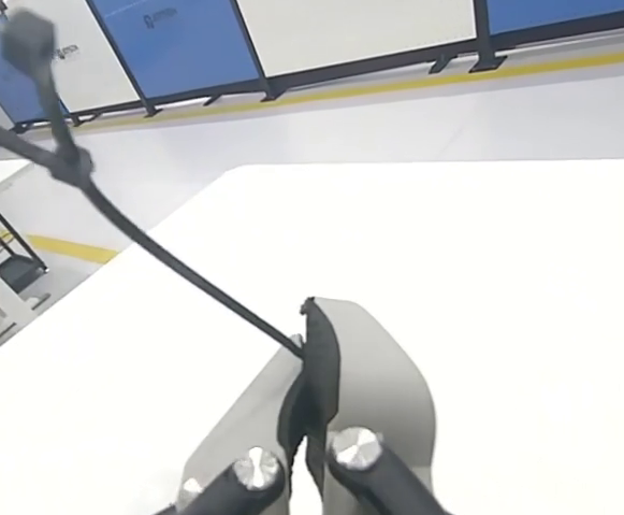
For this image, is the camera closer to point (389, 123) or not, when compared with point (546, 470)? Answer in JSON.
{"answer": false}

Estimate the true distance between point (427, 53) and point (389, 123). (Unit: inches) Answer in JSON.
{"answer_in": 22.2}

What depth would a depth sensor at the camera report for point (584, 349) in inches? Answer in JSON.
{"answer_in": 10.3}

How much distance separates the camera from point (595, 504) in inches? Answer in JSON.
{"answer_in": 7.6}

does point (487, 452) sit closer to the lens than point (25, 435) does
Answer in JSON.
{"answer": true}

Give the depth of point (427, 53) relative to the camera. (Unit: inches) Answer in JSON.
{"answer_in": 101.2}

